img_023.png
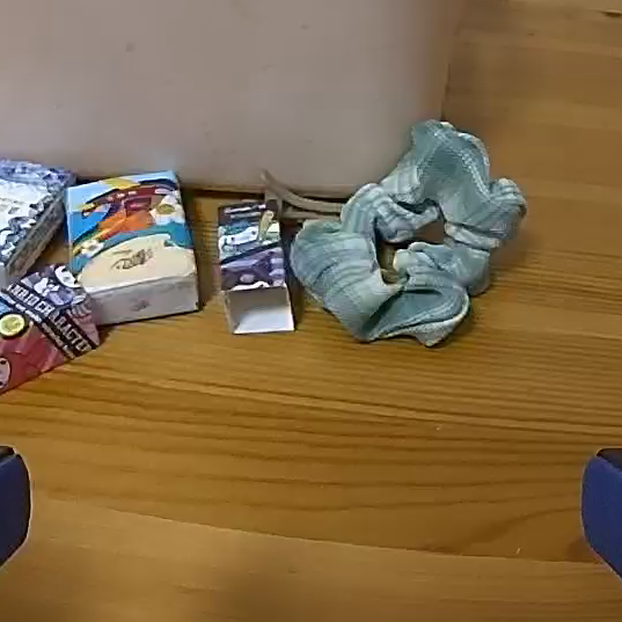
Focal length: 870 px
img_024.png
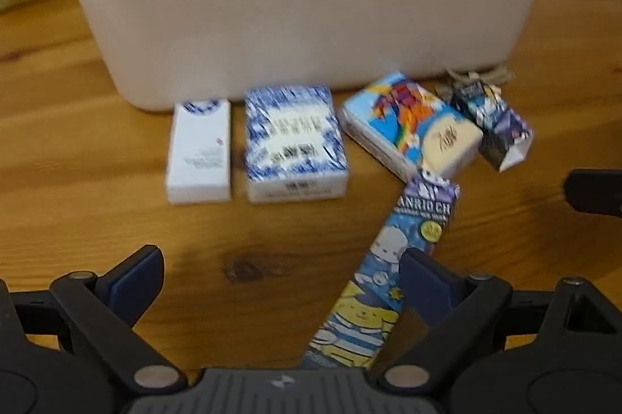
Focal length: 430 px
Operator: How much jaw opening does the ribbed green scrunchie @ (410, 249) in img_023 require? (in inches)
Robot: That'd be about 3.1 inches.
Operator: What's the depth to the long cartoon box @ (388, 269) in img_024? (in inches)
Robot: Close to 6.4 inches.
